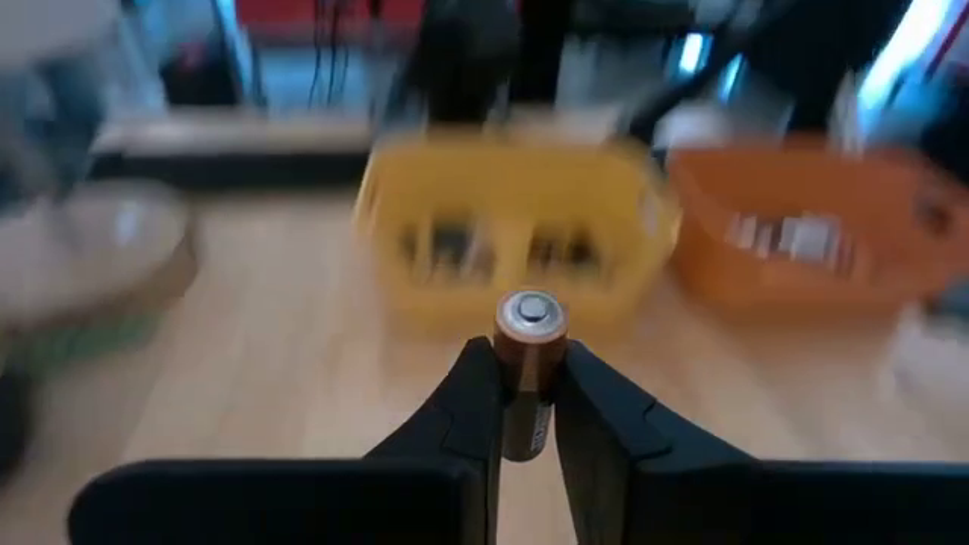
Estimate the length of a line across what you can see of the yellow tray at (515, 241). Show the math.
Actual span ~ 19.7 cm
Opposite edges: (357, 231), (675, 235)
Span in pixels = sqrt((675 - 357)**2 + (235 - 231)**2) = 318 px
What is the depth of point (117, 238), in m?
0.34
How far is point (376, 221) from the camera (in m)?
0.32
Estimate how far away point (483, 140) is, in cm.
39.3
